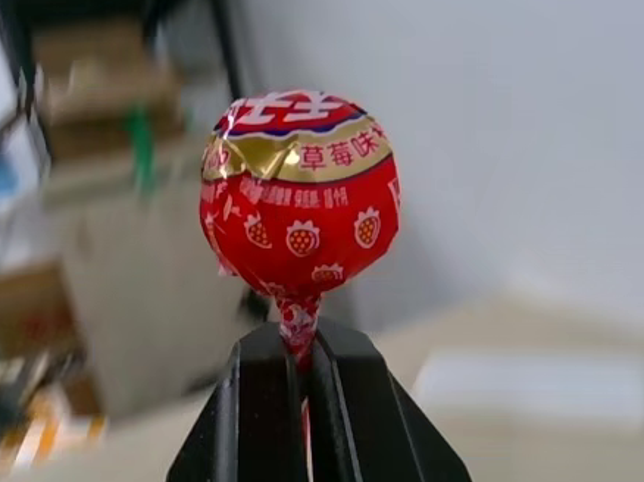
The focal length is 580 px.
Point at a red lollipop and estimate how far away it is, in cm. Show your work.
Location: (300, 215)
Edge pixels: (231, 274), (363, 110)
Size in the image = √((363 - 231)² + (274 - 110)²) = 211 px
True size ≈ 3.0 cm
Distance from the camera = focal length × true size / size in the image = 580 × 3.0 / 211 = 8.2 cm
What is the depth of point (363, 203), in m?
0.079
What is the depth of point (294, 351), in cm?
8.7
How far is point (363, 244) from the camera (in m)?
0.080
